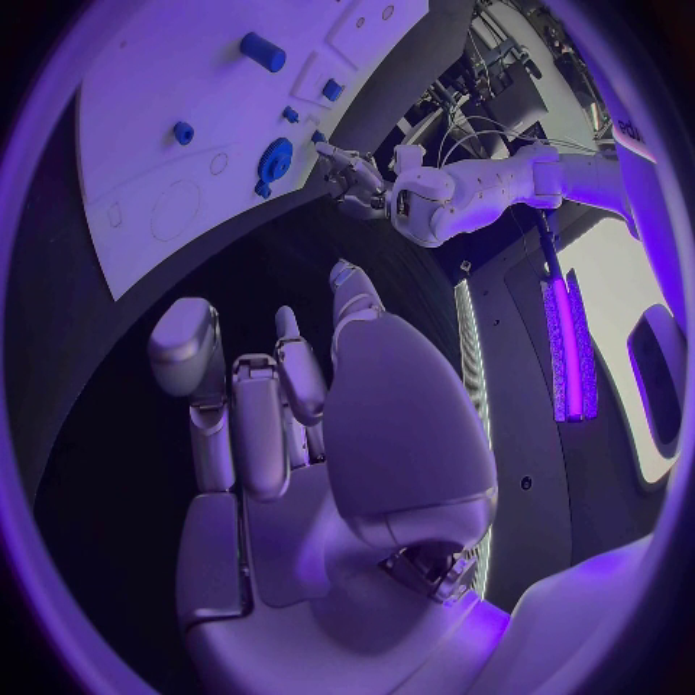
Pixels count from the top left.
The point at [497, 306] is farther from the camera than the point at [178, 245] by 1.56 meters.
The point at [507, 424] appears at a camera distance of 1.07 meters.
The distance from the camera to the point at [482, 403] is 1.35 meters.
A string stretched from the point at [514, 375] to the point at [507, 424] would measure 0.35 meters.
